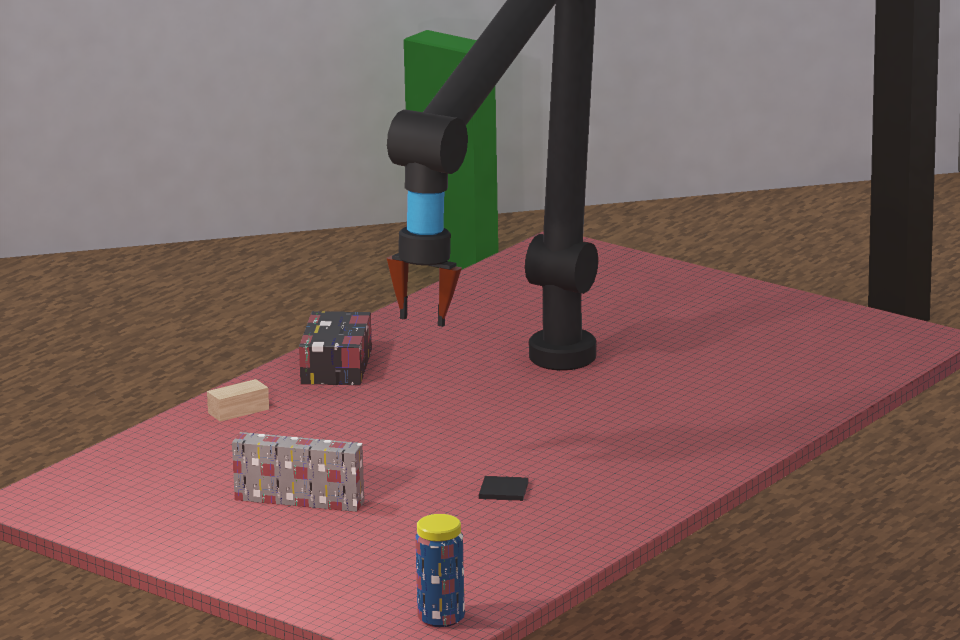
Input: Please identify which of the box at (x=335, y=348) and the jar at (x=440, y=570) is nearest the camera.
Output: The jar.
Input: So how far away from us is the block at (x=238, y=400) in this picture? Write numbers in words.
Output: Five hundred thirty-one centimetres.
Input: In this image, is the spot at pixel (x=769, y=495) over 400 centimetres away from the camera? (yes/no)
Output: Yes.
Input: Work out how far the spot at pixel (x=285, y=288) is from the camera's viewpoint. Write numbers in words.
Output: Seven hundred fifty-three centimetres.
